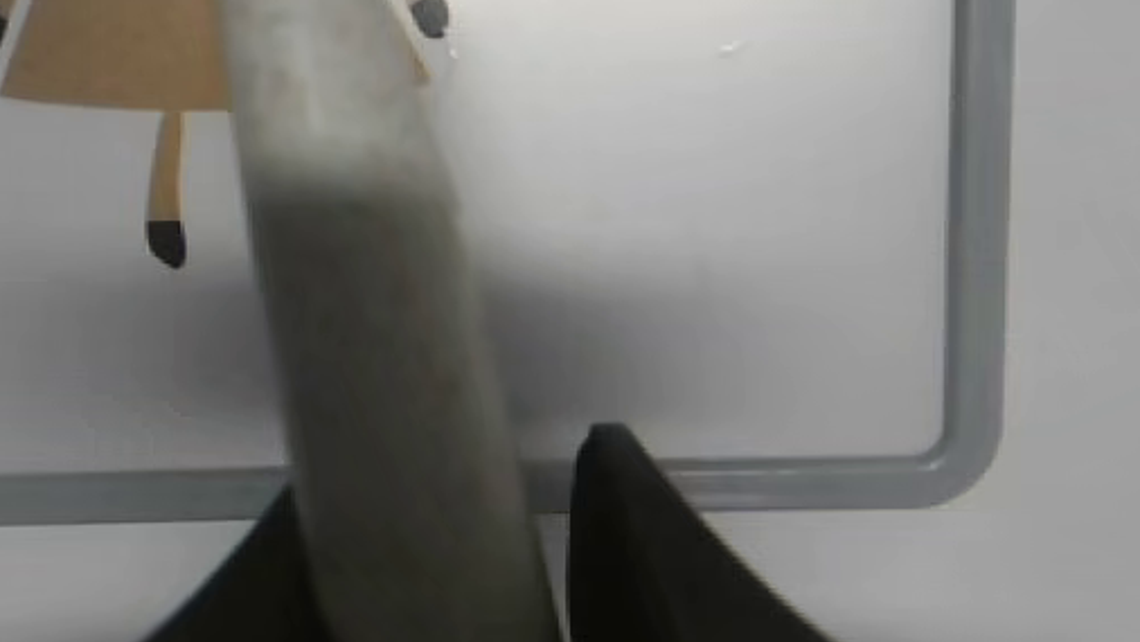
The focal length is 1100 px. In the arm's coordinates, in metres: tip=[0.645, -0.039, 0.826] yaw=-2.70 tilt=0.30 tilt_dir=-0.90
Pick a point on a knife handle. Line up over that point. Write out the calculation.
Knife handle: pixel (404, 467)
Spot straight below the gripper: (473, 519)
Offset right in the image ≈ -0.003 m
Offset up in the image ≈ 0.016 m
Image right, in the arm's axes = (cos(yaw), sin(yaw)) = (cos(-2.70), sin(-2.70)) = (-0.904, -0.427)
Image up, in the arm's axes = (-sin(yaw), cos(yaw)) = (0.427, -0.904)
Move = offset right × image right + offset up × image up = -0.003 × (-0.904, -0.427) + 0.016 × (0.427, -0.904) = (0.010, -0.013) m
New position = tip + move = (0.645, -0.039) + (0.010, -0.013) = (0.655, -0.052) m
Distance to move = √(0.010² + (-0.013)²) = 0.016 m
Lined up before the move (within 0.02 m)? 0.016 < 0.02, so yes
